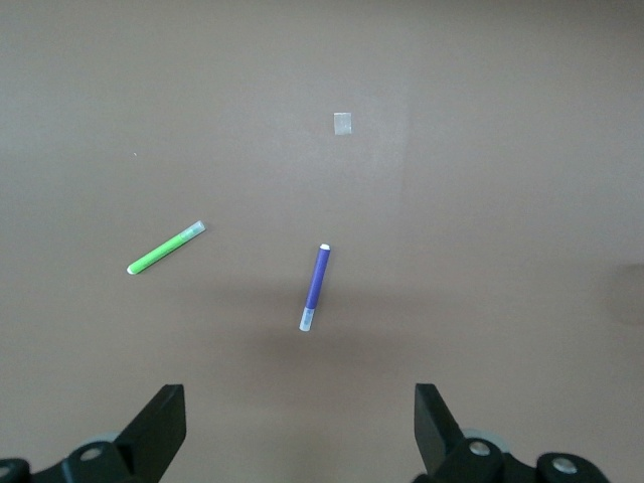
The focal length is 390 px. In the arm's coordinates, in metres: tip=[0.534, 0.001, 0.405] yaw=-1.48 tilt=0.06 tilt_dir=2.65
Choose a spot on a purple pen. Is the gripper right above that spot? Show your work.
Purple pen: pixel (323, 254)
Where the gripper would land: (327, 250)
Error right in the picture ~ -0.007 m
Error up in the picture ~ -0.005 m
Picture right, in the arm's axes = (cos(yaw), sin(yaw)) = (cos(-1.48), sin(-1.48)) = (0.091, -0.996)
Picture up, in the arm's axes = (-sin(yaw), cos(yaw)) = (0.996, 0.091)
Move = error right * picture right + error up * picture up = -0.007 * (0.091, -0.996) + (-0.005) * (0.996, 0.091) = (-0.006, 0.007) m
Target = tip + move = (0.534, 0.001) + (-0.006, 0.007) = (0.528, 0.008) m
Length of the move = sqrt((-0.006)**2 + 0.007**2) = 0.009 m
Lined up (within 0.02 m)? 0.009 < 0.02, so yes
